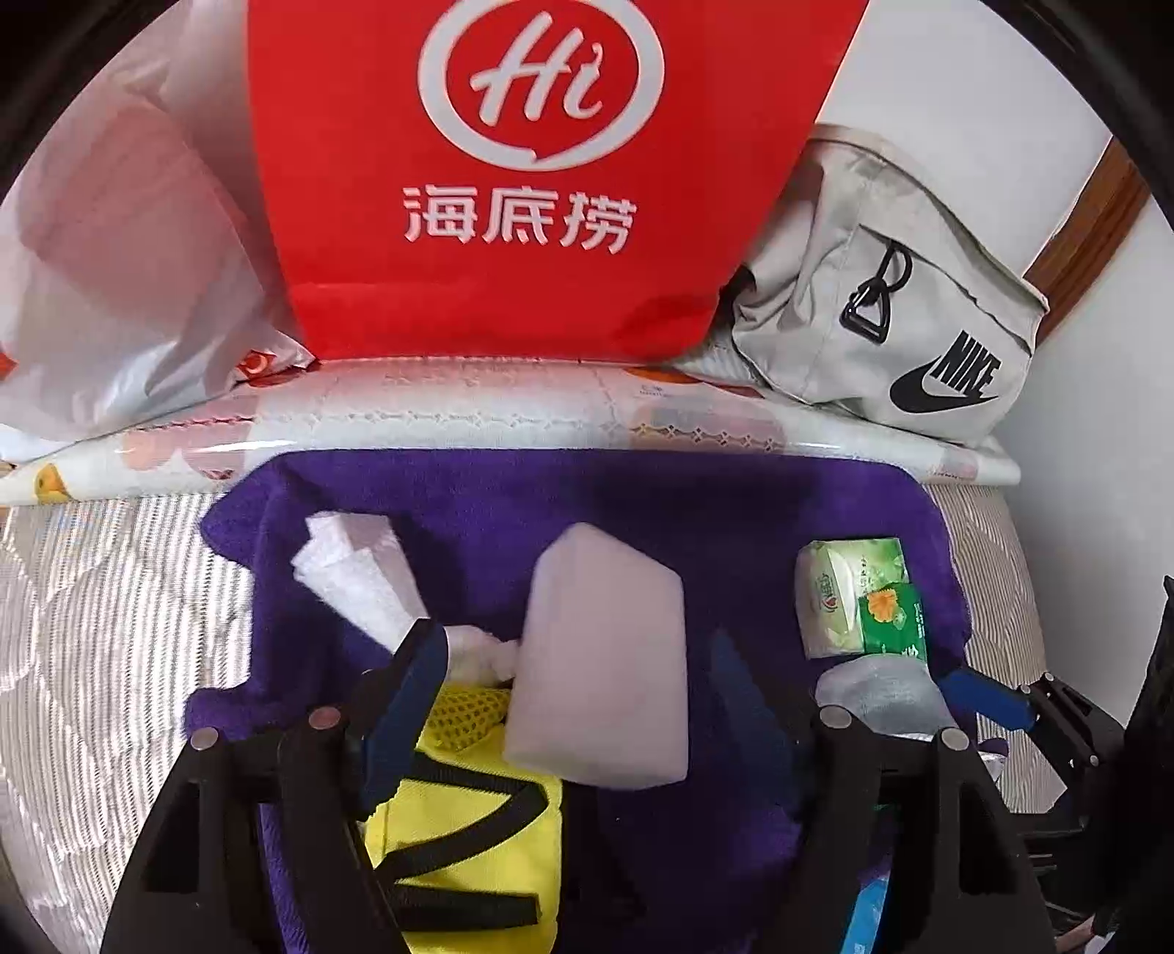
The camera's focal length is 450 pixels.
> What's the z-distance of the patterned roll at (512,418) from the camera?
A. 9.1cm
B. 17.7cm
B
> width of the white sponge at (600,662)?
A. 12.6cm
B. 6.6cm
B
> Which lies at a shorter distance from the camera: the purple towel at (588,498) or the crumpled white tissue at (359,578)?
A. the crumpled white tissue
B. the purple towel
A
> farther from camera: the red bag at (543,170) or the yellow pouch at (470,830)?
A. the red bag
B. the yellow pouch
A
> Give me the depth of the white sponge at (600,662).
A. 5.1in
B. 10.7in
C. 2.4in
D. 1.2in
A
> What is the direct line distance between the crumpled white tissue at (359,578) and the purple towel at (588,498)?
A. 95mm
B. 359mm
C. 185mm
A
